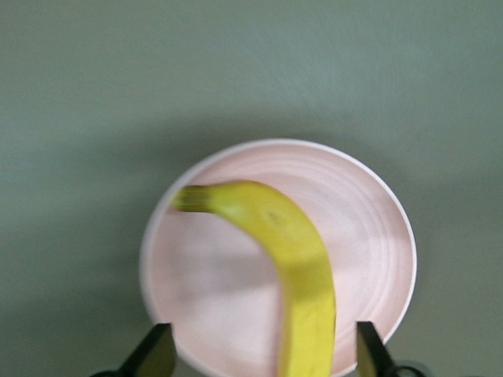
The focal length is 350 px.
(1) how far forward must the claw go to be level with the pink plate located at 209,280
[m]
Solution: Estimated 0.105m.
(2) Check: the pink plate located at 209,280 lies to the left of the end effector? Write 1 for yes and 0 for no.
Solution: 1
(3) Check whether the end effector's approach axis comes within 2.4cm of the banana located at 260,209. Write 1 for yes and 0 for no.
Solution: 0
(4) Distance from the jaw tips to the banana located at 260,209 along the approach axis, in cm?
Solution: About 6.9cm.
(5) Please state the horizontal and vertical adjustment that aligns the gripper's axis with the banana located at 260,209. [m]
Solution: Move the gripper 0.006m left and 0.050m up.
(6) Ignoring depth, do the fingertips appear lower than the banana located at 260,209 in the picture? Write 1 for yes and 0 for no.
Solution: 1.
